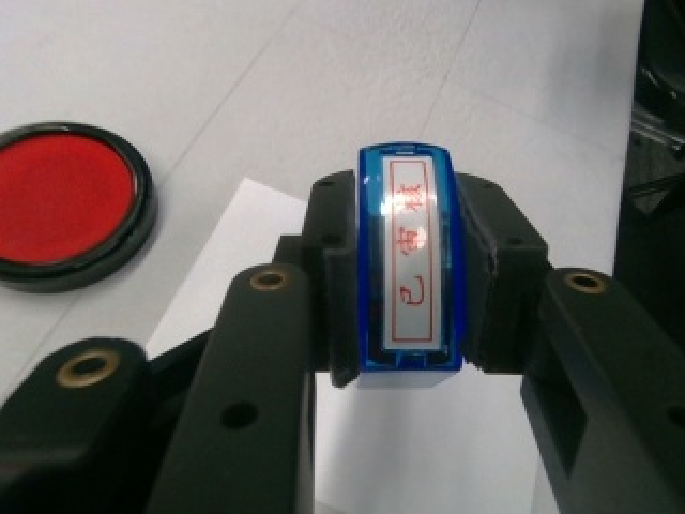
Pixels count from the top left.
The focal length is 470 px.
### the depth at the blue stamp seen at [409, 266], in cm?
9.9

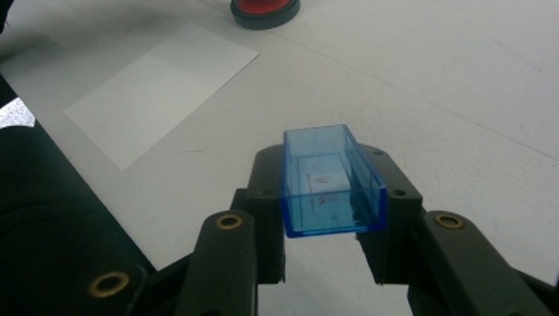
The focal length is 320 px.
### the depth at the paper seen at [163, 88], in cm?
27.8

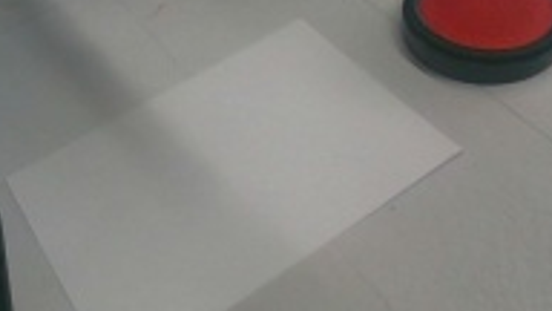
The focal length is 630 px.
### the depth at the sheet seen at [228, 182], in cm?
23.8

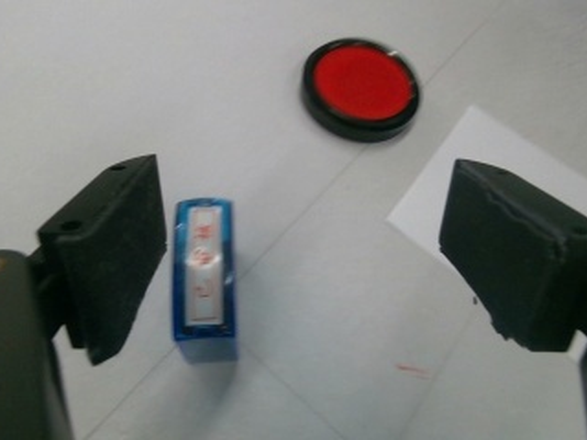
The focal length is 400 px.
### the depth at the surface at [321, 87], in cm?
22.0

